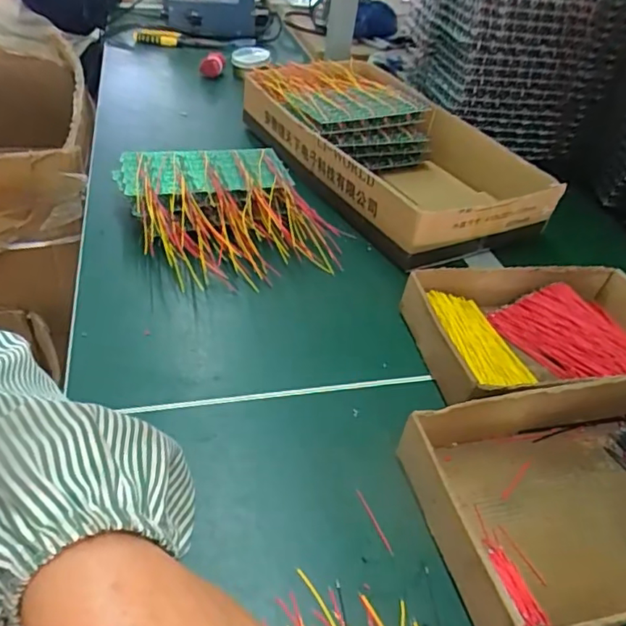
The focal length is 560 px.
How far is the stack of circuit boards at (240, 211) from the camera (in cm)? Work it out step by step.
Edges: (142, 236), (340, 232)
Physical span ≈ 21.0 cm
Apparent span = √((340 − 142)² + (236 − 232)²) = 198 px
Distance from the camera = focal length × physical span ÷ apparent span = 560 × 21.0 ÷ 198 = 59.4 cm
